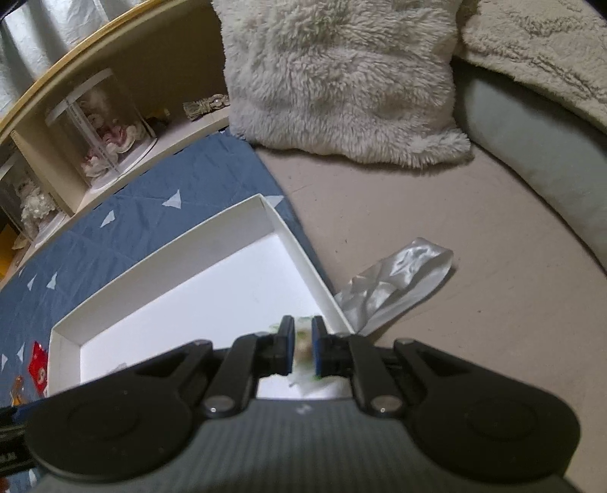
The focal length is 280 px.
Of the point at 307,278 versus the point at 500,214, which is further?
the point at 500,214

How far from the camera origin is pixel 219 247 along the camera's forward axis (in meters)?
0.278

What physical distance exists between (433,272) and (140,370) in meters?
0.229

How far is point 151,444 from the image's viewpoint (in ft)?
0.129

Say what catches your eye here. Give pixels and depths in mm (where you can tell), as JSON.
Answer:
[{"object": "green-white snack", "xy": [302, 344]}, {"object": "silver wrapper", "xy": [398, 280], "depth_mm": 231}]

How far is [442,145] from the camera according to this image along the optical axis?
0.946 feet

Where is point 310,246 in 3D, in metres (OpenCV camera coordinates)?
(0.008, -0.011, 0.285)

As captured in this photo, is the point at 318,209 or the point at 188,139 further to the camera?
the point at 188,139

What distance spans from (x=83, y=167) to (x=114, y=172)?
0.378 ft

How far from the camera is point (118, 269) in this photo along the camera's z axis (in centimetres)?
31.9

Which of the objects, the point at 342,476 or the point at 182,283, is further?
the point at 182,283

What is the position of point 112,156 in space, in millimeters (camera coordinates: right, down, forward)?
(-376, -199, 441)

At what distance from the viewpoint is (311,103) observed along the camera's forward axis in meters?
0.292

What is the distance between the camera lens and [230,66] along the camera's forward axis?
326mm

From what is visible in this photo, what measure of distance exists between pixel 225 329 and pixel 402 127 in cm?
28.3

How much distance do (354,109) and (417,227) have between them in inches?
5.84

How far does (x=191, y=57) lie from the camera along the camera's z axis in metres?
0.540

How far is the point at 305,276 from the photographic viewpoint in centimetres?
23.4
